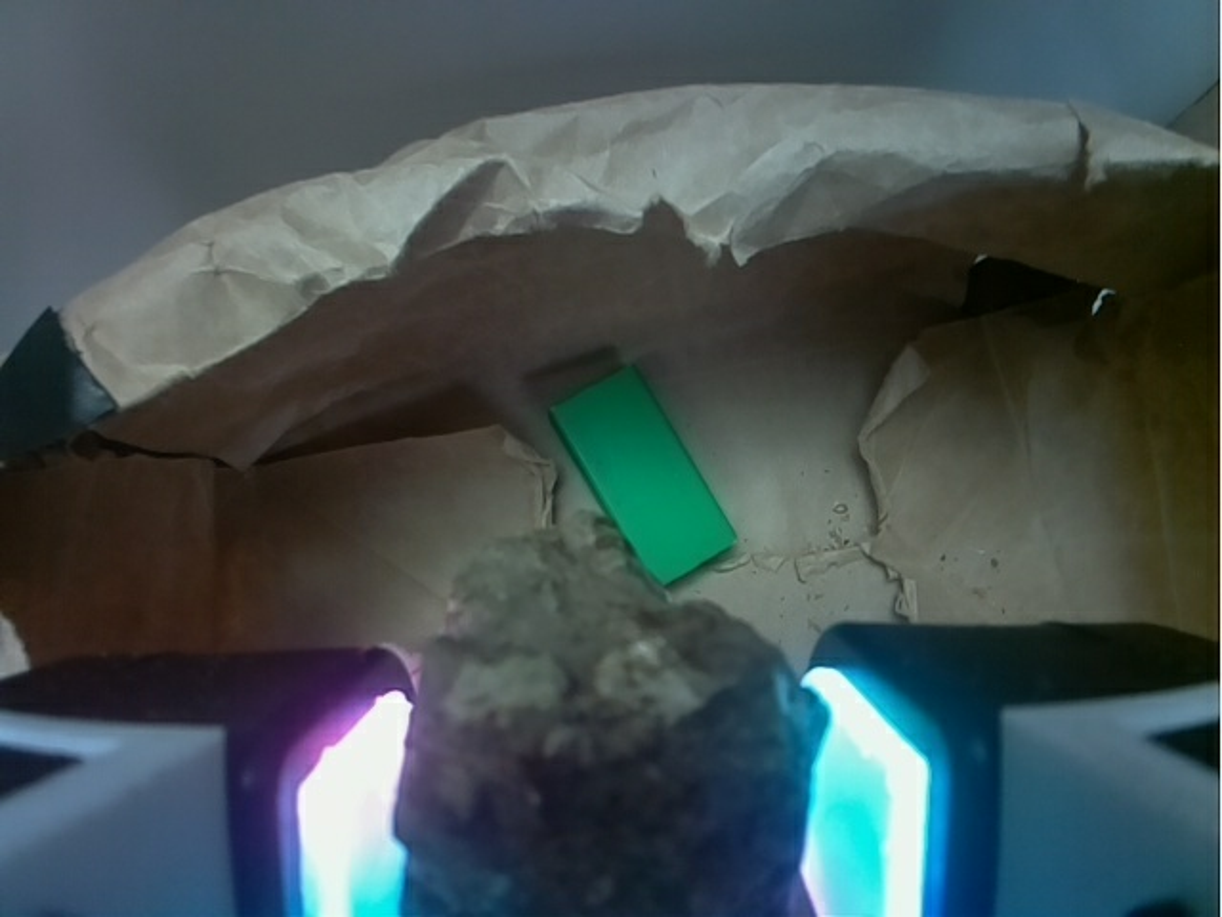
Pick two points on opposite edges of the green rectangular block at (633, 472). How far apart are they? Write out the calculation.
True span ~ 3.1 cm
Edges: (594, 496), (683, 444)
Span in pixels = sqrt((683 - 594)**2 + (496 - 444)**2) = 103 px
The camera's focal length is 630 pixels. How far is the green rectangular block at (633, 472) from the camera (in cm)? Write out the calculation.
Depth = focal length * true span / span in pixels = 630 * 3.1 / 103 = 19.0 cm
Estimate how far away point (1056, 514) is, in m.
0.191
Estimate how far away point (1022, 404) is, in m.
0.198
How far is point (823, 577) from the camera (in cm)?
19.5
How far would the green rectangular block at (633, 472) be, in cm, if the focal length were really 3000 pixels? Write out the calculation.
Depth = focal length * true span / span in pixels = 3000 * 3.1 / 103 = 90.3 cm
